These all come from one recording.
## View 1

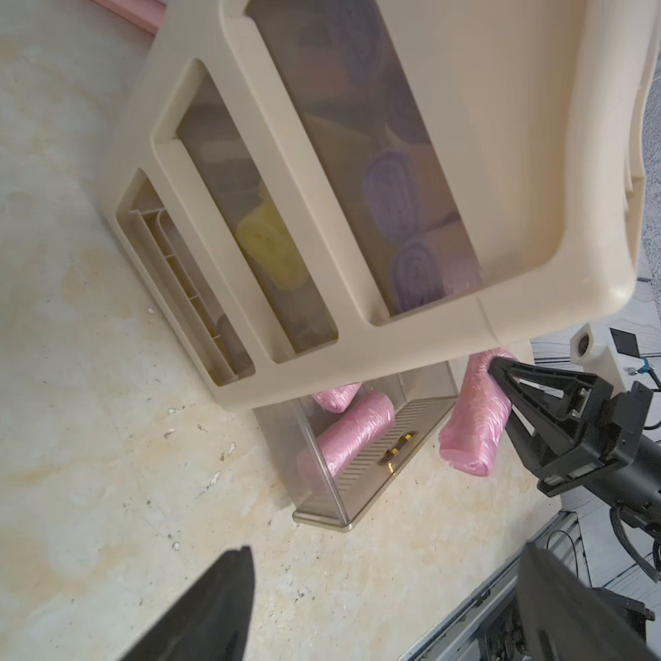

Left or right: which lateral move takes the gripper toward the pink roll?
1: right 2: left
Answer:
1: right
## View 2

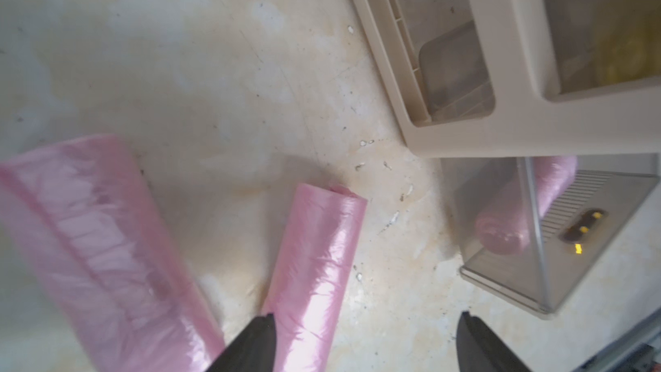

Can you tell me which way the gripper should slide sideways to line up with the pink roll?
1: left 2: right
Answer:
1: left
